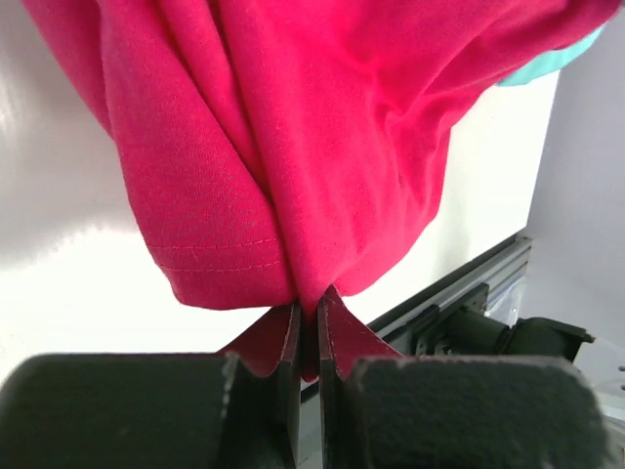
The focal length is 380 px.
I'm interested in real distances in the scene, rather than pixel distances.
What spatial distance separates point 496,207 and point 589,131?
23.0 centimetres

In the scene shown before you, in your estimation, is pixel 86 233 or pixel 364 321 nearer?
pixel 86 233

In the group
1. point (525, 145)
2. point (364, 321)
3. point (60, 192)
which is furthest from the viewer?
point (525, 145)

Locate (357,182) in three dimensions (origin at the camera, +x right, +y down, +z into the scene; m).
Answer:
(0.014, -0.018, 0.121)

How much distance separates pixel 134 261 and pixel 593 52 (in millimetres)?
691

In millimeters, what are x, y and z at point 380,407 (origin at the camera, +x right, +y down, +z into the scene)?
(5, 14, 31)

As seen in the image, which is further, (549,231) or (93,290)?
(549,231)

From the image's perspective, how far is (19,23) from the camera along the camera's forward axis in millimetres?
132

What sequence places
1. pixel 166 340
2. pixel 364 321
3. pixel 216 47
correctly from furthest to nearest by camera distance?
pixel 364 321, pixel 166 340, pixel 216 47

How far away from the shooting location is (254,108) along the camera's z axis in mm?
93

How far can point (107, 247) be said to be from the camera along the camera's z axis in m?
0.173

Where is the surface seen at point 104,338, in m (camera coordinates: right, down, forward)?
(-0.102, 0.047, 0.183)

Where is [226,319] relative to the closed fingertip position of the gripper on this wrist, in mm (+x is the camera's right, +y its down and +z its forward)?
(-52, 30, 83)

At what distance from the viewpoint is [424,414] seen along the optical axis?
0.099ft

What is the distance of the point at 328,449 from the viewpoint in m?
0.069

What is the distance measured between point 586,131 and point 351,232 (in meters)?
0.654

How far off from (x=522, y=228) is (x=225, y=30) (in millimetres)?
665

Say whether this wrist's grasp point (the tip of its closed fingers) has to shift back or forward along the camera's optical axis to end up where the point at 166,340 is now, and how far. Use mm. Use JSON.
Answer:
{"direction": "forward", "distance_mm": 58}

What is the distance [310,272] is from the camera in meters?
0.106

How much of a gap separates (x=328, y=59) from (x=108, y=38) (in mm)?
56

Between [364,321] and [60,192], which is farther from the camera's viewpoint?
[364,321]

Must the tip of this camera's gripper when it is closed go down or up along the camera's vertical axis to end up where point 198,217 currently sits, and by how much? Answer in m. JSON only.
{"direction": "up", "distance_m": 0.023}

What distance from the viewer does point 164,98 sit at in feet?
0.290

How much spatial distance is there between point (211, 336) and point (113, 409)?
0.208m

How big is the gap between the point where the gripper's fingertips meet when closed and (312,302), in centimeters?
4.0

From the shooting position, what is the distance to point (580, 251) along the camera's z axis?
0.647 meters

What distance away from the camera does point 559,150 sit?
0.628 metres
